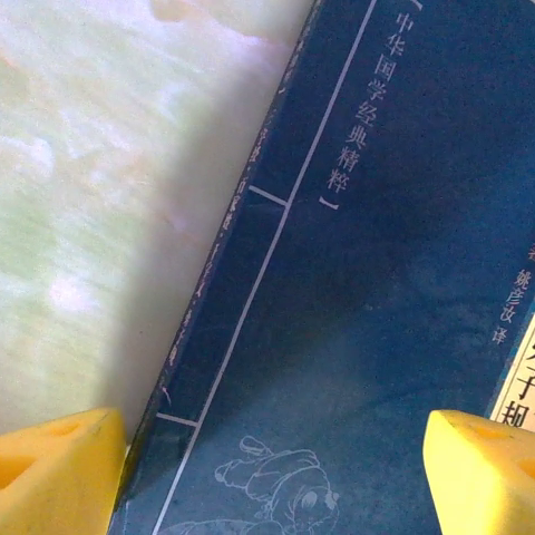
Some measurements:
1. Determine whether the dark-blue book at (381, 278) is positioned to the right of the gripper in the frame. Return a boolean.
True
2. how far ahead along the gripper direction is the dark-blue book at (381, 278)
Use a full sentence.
Ignoring sideways offset, the dark-blue book at (381, 278) is ahead of the fingertips along the gripper's pointing direction by 2.1 cm.
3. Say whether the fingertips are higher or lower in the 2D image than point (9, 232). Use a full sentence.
In the 2D image, the fingertips appear lower than point (9, 232).
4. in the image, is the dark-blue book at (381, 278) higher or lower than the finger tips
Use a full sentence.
The dark-blue book at (381, 278) is higher in the image.
